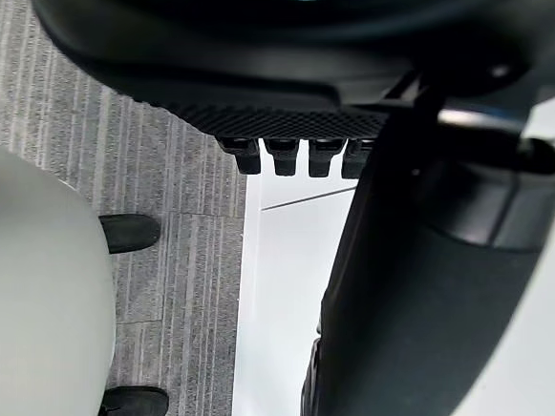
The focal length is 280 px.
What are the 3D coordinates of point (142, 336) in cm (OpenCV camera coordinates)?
(-24.9, 23.9, 54.4)

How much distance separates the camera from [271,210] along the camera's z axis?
0.503 metres

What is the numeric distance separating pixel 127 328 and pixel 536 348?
589 mm

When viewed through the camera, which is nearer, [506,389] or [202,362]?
[506,389]

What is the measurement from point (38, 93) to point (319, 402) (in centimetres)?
65.6

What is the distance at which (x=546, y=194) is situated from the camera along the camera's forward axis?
3.5 cm

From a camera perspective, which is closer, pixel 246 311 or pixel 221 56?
pixel 221 56

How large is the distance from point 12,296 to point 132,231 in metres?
0.439

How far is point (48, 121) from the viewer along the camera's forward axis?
52.0cm

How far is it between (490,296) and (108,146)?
624 millimetres

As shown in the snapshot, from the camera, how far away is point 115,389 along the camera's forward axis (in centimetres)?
51.7

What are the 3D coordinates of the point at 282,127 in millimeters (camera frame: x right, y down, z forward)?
(2, -23, 81)

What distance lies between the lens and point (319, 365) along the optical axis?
60 millimetres

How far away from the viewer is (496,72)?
0.045 meters

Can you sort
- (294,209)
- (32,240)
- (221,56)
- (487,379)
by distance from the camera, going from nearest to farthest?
(221,56) < (32,240) < (487,379) < (294,209)

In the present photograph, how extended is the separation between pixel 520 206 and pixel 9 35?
734 millimetres

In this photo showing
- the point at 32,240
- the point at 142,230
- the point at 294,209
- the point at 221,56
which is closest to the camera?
the point at 221,56

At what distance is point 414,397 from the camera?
0.051 meters

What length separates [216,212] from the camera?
24.25 inches

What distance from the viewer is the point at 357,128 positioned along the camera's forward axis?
75 millimetres

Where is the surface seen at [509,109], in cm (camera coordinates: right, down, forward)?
(4.2, -1.8, 5.0)
